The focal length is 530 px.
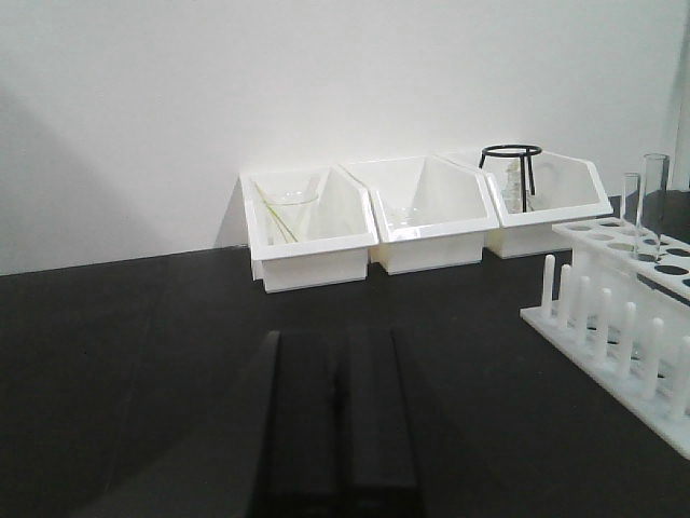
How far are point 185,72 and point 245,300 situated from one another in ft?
1.134

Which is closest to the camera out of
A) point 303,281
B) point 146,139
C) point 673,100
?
point 303,281

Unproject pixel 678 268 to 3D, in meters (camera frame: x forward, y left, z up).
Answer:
(0.411, -0.265, -0.024)

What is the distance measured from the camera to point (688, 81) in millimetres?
921

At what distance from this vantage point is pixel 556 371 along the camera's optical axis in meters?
0.457

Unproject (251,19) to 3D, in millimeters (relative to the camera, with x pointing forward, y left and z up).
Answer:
(755, 115, 306)

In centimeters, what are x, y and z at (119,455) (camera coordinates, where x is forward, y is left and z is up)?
(39.7, 15.8, -16.2)

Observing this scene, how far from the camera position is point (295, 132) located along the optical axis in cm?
81.6

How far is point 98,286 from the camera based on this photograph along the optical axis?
2.365 feet

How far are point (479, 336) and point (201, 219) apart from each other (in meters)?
0.477

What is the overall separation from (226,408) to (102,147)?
76.2 centimetres

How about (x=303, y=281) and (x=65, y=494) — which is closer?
(x=65, y=494)

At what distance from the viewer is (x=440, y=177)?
2.628 feet

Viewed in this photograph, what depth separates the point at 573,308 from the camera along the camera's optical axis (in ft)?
1.658

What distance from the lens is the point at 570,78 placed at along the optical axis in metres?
0.882

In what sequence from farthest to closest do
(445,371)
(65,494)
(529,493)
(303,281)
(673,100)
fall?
(673,100)
(303,281)
(445,371)
(65,494)
(529,493)

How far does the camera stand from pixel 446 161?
2.646 feet

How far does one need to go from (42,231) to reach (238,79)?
363 mm

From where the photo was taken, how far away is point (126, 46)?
2.405 feet

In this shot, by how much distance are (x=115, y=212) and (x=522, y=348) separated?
59.9 cm

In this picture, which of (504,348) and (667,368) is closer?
(667,368)

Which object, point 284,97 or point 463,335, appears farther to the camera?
point 284,97

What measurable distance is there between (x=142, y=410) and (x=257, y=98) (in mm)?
490
